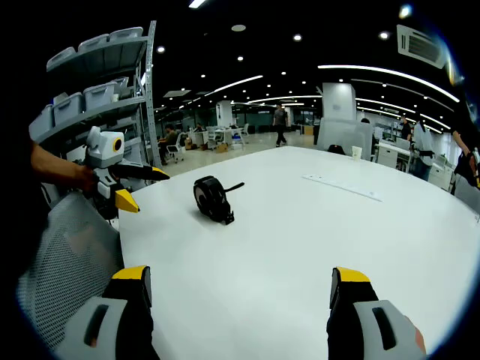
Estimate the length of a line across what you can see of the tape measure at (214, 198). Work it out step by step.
Real size: about 8.1 cm
Edges: (210, 218), (219, 182)
Size in the image = sqrt((219 - 210)^2 + (218 - 182)^2) = 37 px
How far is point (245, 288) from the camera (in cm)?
18.5
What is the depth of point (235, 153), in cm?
411.9
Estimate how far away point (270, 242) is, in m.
0.265
